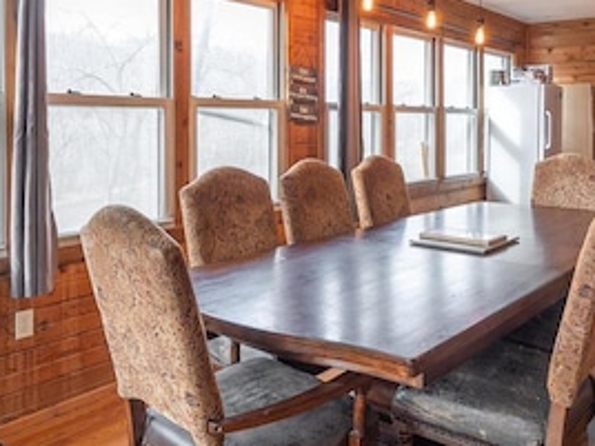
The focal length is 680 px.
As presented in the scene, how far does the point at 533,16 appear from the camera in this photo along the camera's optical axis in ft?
21.5

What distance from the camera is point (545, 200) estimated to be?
13.4 feet

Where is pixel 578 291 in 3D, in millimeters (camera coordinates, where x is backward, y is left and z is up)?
(-1648, -708, -171)

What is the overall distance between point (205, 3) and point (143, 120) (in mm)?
773

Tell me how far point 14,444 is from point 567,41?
20.1 feet

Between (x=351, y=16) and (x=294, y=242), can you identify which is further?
(x=351, y=16)

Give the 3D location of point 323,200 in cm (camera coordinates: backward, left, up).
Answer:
(-326, -13, 11)

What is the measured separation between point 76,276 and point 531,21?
5.52 m

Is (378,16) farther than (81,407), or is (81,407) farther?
(378,16)

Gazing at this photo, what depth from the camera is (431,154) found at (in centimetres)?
573

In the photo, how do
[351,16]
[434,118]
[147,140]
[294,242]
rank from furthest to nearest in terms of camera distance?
[434,118] > [351,16] > [147,140] > [294,242]

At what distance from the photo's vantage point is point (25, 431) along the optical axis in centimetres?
306

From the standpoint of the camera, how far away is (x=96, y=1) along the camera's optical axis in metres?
3.26

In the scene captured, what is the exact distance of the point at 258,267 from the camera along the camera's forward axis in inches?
96.8

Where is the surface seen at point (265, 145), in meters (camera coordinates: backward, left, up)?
(-4.14, 0.18, 0.48)

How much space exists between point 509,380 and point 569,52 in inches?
223

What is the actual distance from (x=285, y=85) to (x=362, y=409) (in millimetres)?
2721

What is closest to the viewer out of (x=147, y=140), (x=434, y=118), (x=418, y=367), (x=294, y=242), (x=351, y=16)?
(x=418, y=367)

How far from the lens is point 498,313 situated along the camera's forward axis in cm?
185

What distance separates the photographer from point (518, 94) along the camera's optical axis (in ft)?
19.7

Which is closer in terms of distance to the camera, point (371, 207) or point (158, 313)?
point (158, 313)

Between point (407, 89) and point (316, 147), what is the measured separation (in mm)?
1450

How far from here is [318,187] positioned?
128 inches
